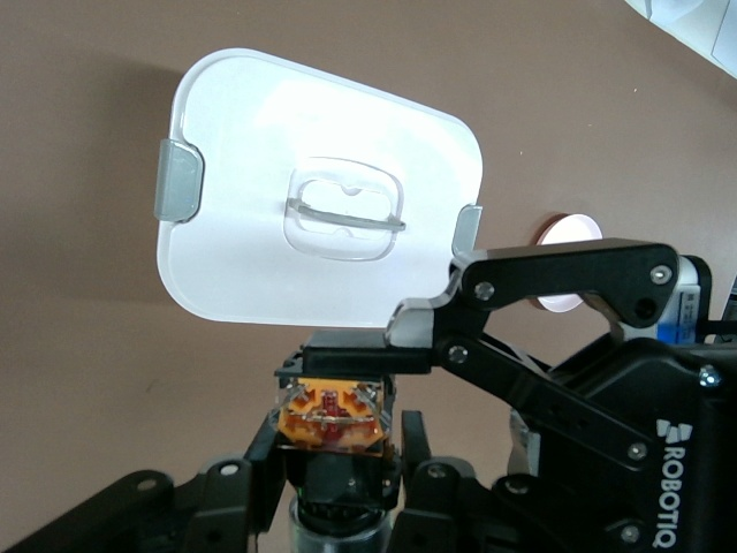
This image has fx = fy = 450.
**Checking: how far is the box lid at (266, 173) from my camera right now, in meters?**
0.393 m

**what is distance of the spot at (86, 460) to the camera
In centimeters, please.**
52.7 cm

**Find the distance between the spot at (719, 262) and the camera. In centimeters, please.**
110.3 cm

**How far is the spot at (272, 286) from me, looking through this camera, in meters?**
0.423 m

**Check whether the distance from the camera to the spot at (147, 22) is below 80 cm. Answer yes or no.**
yes

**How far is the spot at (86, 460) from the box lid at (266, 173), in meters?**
0.417 m

